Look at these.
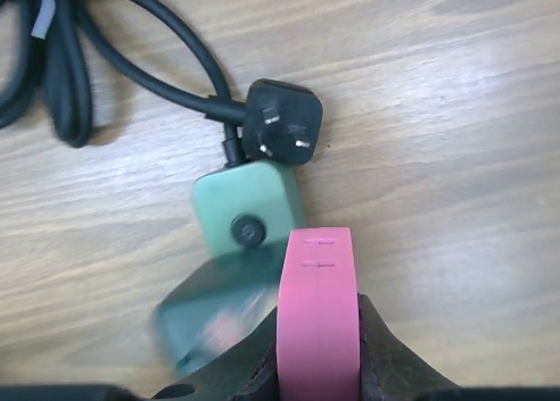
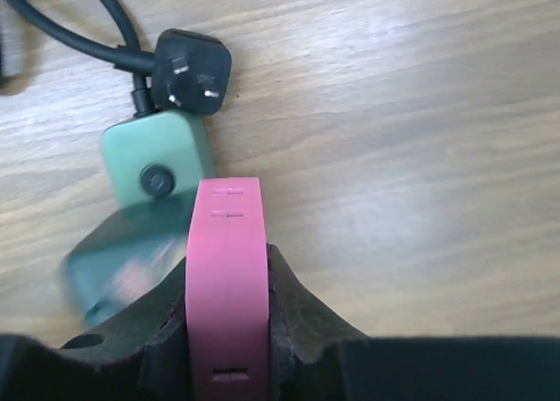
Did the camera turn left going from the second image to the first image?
Yes.
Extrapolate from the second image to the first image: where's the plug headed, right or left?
Right.
